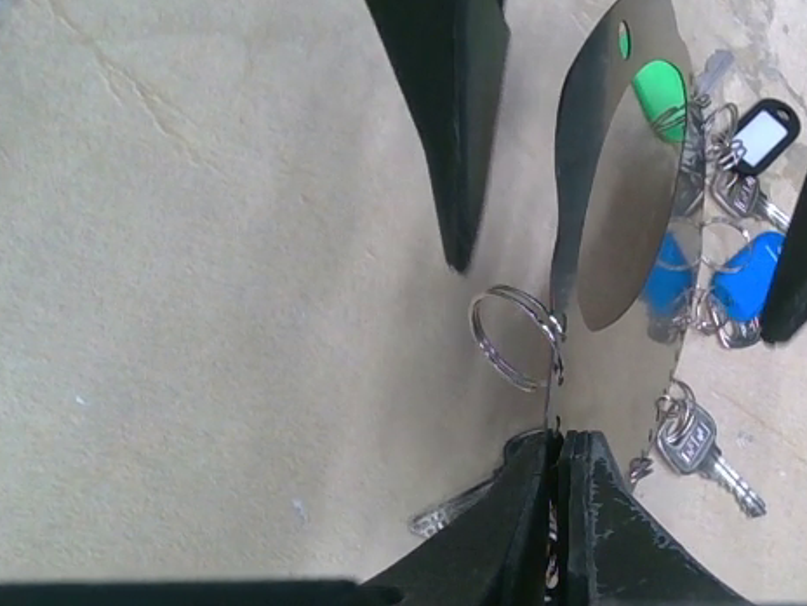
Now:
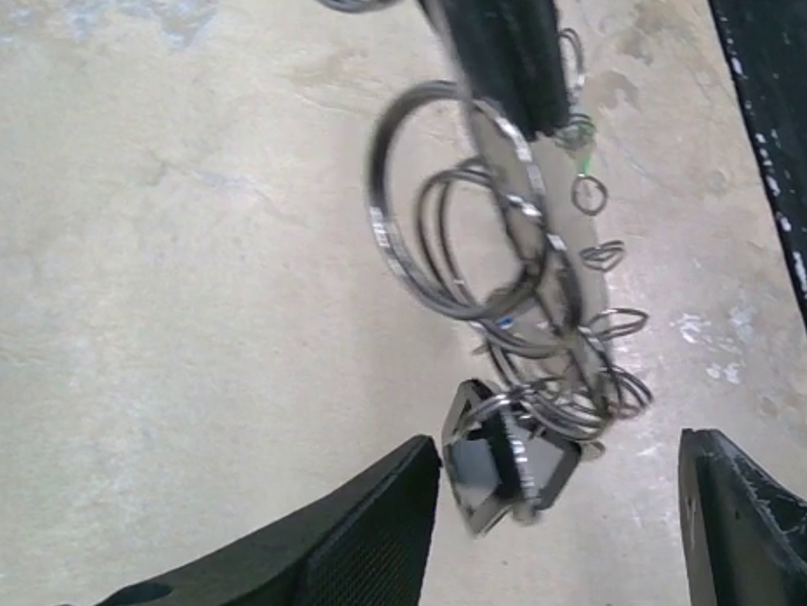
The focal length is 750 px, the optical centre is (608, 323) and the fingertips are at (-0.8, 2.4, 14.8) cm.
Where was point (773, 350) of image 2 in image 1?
out of view
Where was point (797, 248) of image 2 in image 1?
out of view
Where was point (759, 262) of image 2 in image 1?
out of view
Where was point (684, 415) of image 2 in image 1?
[802, 531]
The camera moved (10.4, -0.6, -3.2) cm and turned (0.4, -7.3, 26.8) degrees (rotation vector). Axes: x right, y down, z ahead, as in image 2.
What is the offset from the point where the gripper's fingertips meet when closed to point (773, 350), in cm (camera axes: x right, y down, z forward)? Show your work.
Same point in image 1: out of view, so can't triangulate
Depth by eye ≈ 31.9 cm
Right of the camera = (x - centre x) * depth / focal length = (773 - 608) * 31.9 / 750 = 7.0 cm
Down from the camera = (y - centre y) * depth / focal length = (350 - 323) * 31.9 / 750 = 1.1 cm
Offset = (right, down, depth) - fingertips = (7.0, 1.1, 31.9) - (-0.8, 2.4, 14.8) = (7.8, -1.3, 17.1) cm
Between the fingers? no
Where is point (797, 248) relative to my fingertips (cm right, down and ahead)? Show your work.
Same point in image 1: out of view, so can't triangulate
Depth by eye ≈ 33.9 cm
Right of the camera = (x - centre x) * depth / focal length = (797 - 608) * 33.9 / 750 = 8.5 cm
Down from the camera = (y - centre y) * depth / focal length = (248 - 323) * 33.9 / 750 = -3.4 cm
Offset = (right, down, depth) - fingertips = (8.5, -3.4, 33.9) - (-0.8, 2.4, 14.8) = (9.3, -5.8, 19.1) cm
Between the fingers? no
